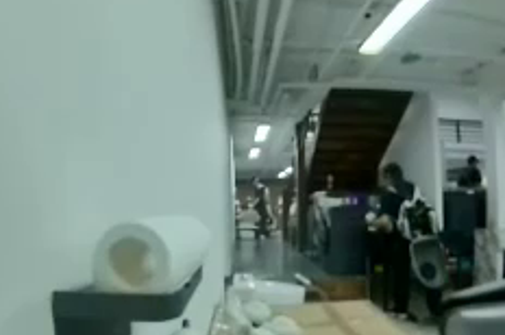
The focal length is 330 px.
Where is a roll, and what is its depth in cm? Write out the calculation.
Location: (142, 257)
Edge pixels: (152, 218), (152, 292)
Size in the image = 292 - 218 = 74 px
Actual size: about 5.2 cm
Depth = focal length * actual size / size in the image = 330 * 5.2 / 74 = 23.2 cm
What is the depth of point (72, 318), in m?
0.21
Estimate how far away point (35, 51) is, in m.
0.19
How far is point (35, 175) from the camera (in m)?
0.20
